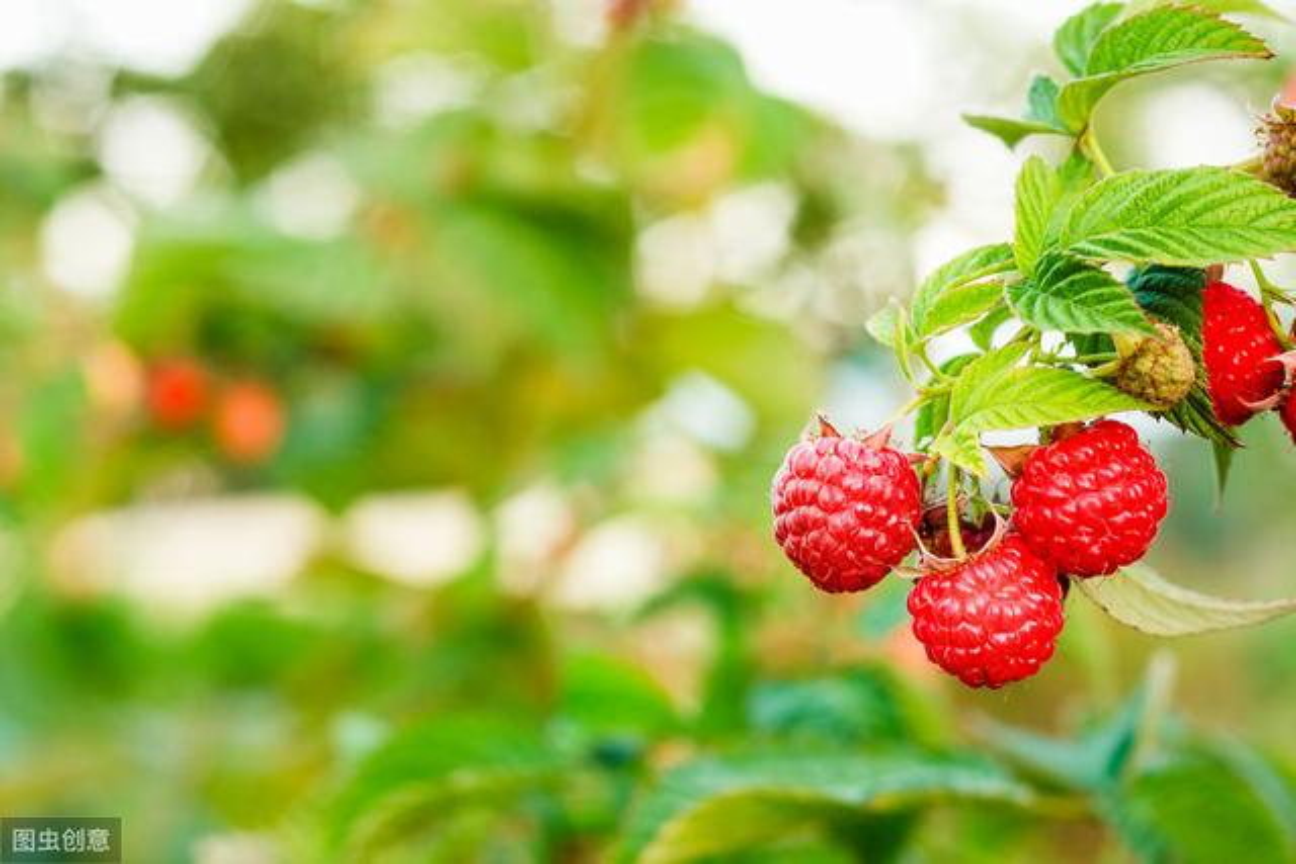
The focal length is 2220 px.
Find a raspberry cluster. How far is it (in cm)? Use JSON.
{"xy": [995, 557], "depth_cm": 29.2}
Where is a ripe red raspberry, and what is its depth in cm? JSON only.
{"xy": [845, 510], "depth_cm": 28.3}
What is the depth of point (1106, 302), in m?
0.273
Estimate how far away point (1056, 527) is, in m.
0.287
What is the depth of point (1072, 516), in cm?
28.4
